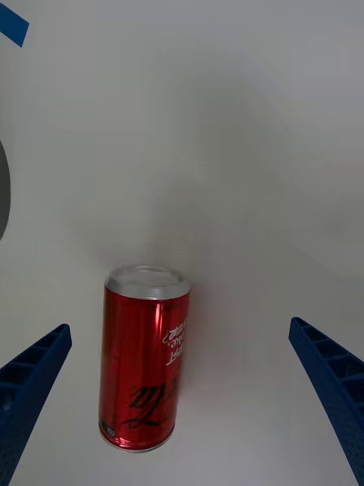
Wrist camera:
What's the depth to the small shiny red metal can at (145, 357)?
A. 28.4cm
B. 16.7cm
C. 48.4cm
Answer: B
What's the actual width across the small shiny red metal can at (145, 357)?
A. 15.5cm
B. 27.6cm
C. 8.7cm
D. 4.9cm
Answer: D
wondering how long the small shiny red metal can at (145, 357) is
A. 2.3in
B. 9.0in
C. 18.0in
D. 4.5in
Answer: D
